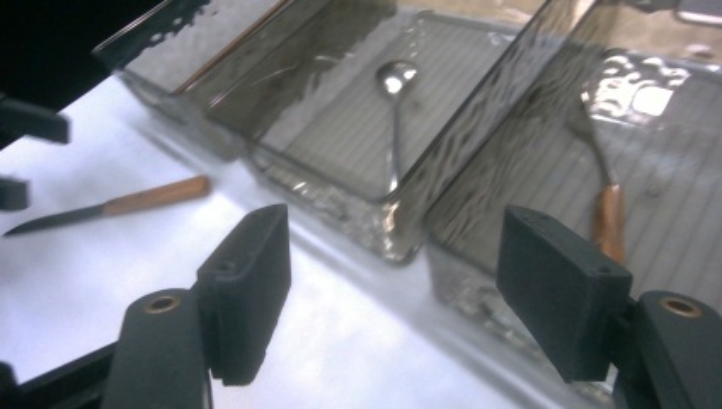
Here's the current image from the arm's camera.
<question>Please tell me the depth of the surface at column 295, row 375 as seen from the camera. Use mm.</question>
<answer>214 millimeters</answer>
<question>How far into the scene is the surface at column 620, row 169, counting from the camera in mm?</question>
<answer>238 millimeters</answer>
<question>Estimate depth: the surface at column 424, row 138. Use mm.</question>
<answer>290 millimeters</answer>
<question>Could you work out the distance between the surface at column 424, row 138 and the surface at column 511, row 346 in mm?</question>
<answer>161 millimeters</answer>
